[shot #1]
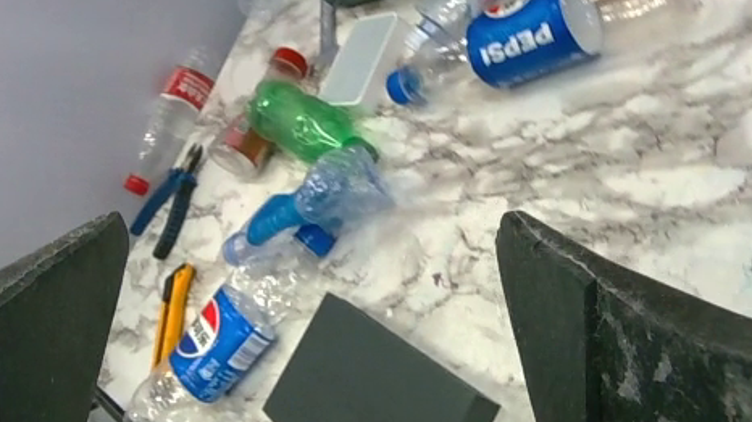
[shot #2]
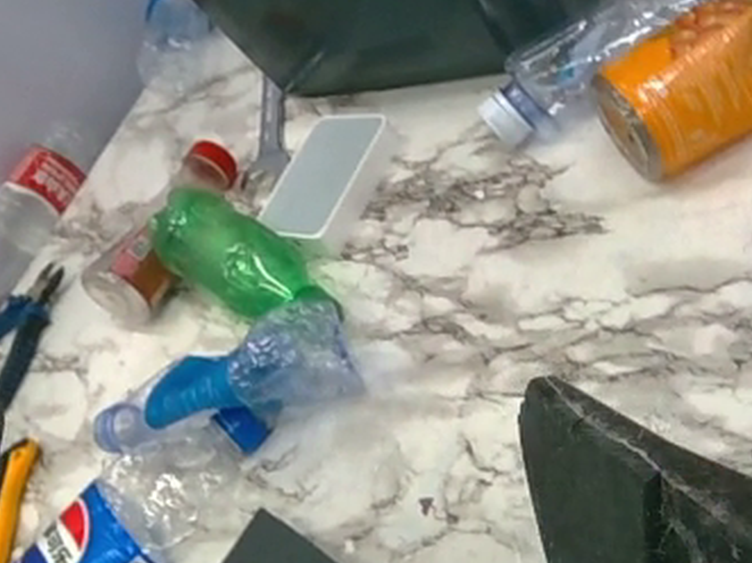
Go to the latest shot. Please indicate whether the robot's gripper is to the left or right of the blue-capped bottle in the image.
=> right
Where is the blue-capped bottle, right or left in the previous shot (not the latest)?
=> right
